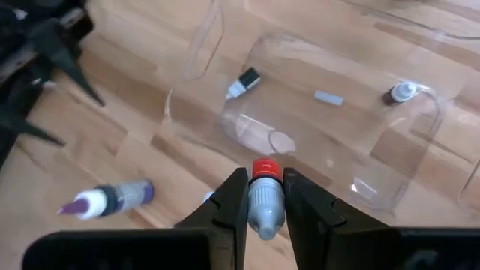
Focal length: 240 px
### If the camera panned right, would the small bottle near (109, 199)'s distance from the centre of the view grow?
Yes

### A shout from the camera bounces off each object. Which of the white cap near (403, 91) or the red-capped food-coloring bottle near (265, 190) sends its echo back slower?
The white cap

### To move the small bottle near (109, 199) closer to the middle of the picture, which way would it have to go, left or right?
Right

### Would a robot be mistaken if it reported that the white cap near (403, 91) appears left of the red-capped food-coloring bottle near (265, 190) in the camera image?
Yes

